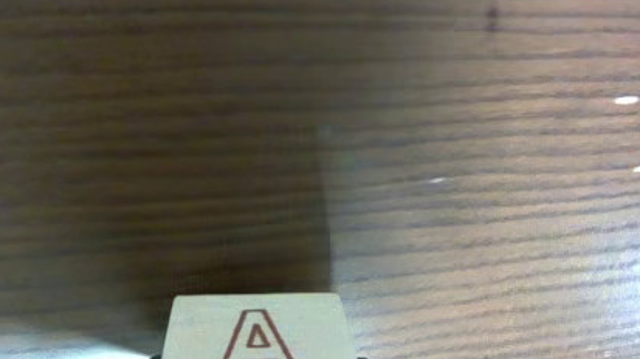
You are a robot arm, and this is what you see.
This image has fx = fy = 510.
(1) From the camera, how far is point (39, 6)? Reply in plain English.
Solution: The camera's distance to point (39, 6) comes out to 0.074 m.
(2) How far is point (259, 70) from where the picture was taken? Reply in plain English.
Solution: Point (259, 70) lies at roughly 0.088 m from the camera.
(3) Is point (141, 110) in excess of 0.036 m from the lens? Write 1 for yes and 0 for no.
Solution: 1
